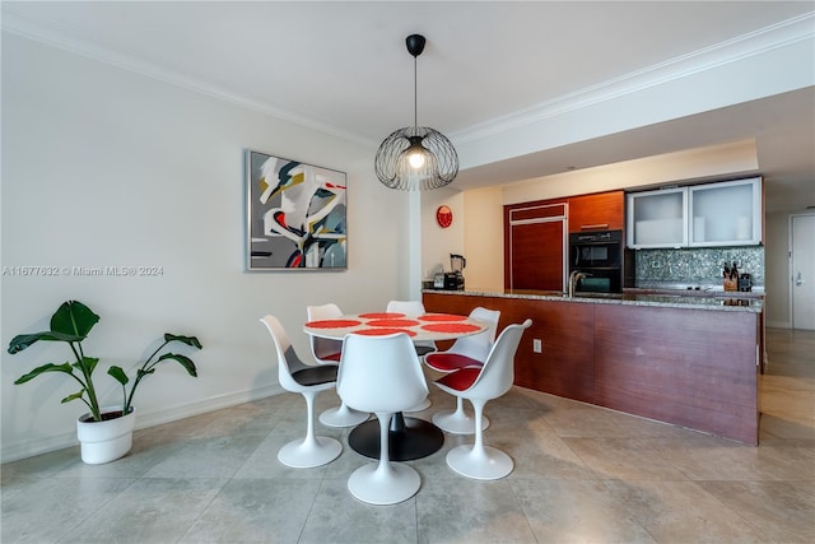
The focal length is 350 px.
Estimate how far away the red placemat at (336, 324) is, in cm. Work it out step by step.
Edges: (305, 324), (361, 324)
Actual size ~ 38.0 cm
Size in the image = 361 - 305 = 56 px
Distance = focal length * actual size / size in the image = 350 * 38.0 / 56 = 237.5 cm
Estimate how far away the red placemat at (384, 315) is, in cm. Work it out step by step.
Edges: (357, 315), (405, 315)
Actual size ~ 37.3 cm
Size in the image = 405 - 357 = 48 px
Distance = focal length * actual size / size in the image = 350 * 37.3 / 48 = 272.0 cm
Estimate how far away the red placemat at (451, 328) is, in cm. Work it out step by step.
Edges: (421, 328), (481, 328)
Actual size ~ 37.8 cm
Size in the image = 481 - 421 = 60 px
Distance = focal length * actual size / size in the image = 350 * 37.8 / 60 = 220.5 cm
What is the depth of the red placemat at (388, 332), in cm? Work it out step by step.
Edges: (353, 332), (416, 334)
Actual size ~ 38.2 cm
Size in the image = sqrt((416 - 353)**2 + (334 - 332)**2) = 63 px
Distance = focal length * actual size / size in the image = 350 * 38.2 / 63 = 212.2 cm
